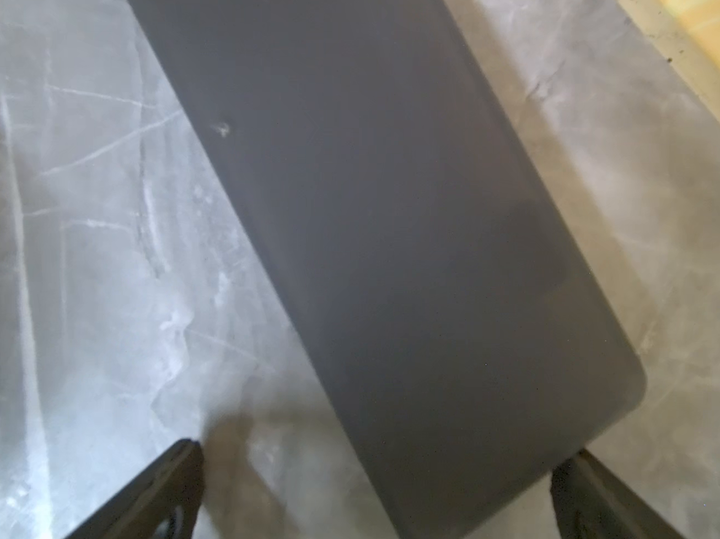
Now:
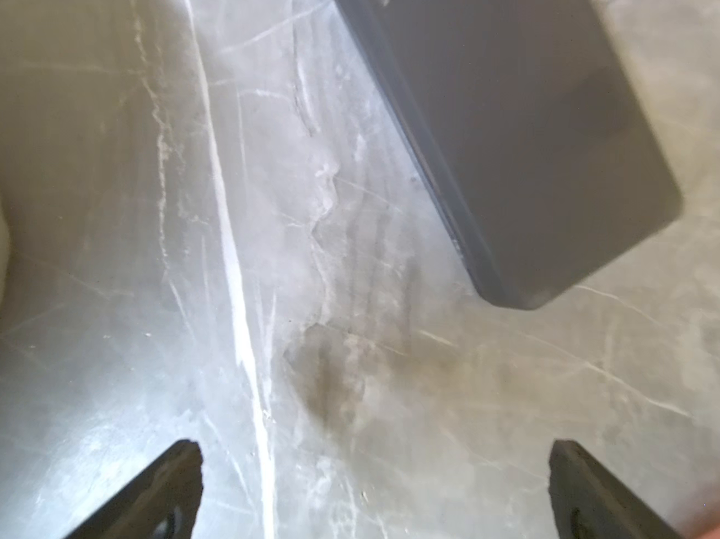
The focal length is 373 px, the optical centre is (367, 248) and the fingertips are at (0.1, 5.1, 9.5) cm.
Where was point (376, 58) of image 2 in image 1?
[231, 191]
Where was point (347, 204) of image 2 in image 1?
[202, 365]
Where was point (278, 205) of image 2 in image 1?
[108, 369]
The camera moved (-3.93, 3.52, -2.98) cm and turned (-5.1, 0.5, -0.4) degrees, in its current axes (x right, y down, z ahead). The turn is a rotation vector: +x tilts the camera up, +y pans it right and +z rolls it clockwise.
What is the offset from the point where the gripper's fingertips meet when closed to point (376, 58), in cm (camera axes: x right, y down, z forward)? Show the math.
Same point in image 1: (231, 191)
Lens distortion: small
Corrected for the turn = (231, 191) rotated by (5.1, -0.5, 0.4) degrees = (225, 155)
Shift in x = 225 - 376 = -151 px
Pixels from centre = 225 - 367 = -142 px
Depth = (focal length * move right - pixels from centre * move ahead) / shift = (373 * (-3.93) - (-142) * (-2.98)) / (-151) = (-1465.89 - 423.16) / (-151) = -1889.05 / (-151) = 12.5 cm
Right of the camera ≈ 0.3 cm
Down from the camera ≈ -6.0 cm
Offset = (right, down, depth) - fingertips = (0.3, -6.0, 12.5) - (0.1, 5.1, 9.5) = (0.2, -11.1, 3.0) cm
Between the fingers? no
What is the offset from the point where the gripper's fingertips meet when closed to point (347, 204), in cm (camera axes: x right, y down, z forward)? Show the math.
Same point in image 1: (202, 365)
Lens distortion: small
Corrected for the turn = (202, 365) rotated by (5.1, -0.5, 0.4) degrees = (201, 329)
Shift in x = 201 - 347 = -146 px
Pixels from centre = 201 - 367 = -166 px
Depth = (focal length * move right - pixels from centre * move ahead) / shift = (373 * (-3.93) - (-166) * (-2.98)) / (-146) = (-1465.89 - 494.68) / (-146) = -1960.57 / (-146) = 13.4 cm
Right of the camera = (x - centre x) * depth / focal length = (347 - 367) * 13.4 / 373 = -0.7 cm
Down from the camera = (y - centre y) * depth / focal length = (204 - 248) * 13.4 / 373 = -1.6 cm
Offset = (right, down, depth) - fingertips = (-0.7, -1.6, 13.4) - (0.1, 5.1, 9.5) = (-0.8, -6.7, 3.9) cm
Between the fingers? no
